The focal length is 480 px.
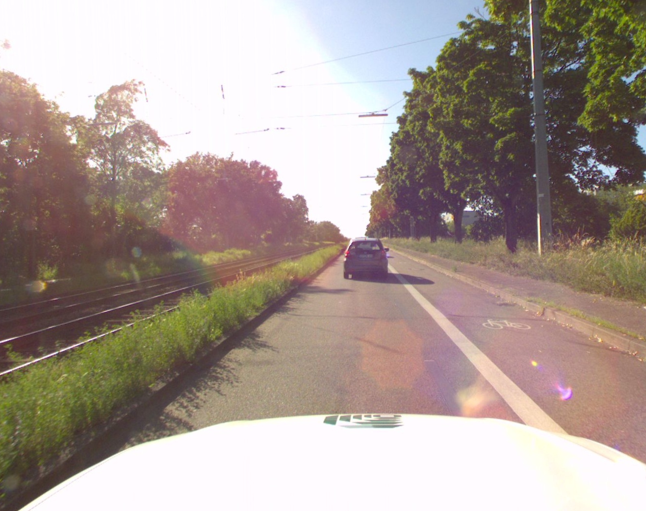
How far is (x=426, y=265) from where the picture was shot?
2501 centimetres

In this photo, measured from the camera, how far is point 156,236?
2274 inches

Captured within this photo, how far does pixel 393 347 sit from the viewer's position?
251 inches

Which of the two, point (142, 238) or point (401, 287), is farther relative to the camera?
point (142, 238)

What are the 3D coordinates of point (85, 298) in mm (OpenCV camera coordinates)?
(-7414, 1296, 15637)

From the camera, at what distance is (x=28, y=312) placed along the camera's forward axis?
42.3 ft

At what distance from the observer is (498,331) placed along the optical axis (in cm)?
740

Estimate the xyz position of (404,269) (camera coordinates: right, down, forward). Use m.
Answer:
(3.81, 0.62, 21.70)

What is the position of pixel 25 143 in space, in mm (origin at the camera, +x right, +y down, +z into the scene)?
(-15386, -5833, 25761)

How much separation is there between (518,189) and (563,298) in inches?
637

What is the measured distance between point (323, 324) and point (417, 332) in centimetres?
166

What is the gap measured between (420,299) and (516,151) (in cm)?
952

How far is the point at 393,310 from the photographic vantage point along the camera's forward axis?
969 centimetres

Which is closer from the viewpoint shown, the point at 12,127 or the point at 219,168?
the point at 12,127

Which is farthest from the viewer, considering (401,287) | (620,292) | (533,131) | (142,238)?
(142,238)

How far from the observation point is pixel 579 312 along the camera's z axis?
8.00 m

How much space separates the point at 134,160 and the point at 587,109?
32881 millimetres

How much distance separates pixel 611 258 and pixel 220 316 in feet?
26.9

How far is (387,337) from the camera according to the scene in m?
7.11

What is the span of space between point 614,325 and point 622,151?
13.7 m

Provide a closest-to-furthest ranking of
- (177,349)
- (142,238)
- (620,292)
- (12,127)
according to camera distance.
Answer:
(177,349)
(620,292)
(12,127)
(142,238)

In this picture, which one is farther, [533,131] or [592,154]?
[592,154]

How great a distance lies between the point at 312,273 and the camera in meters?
18.9
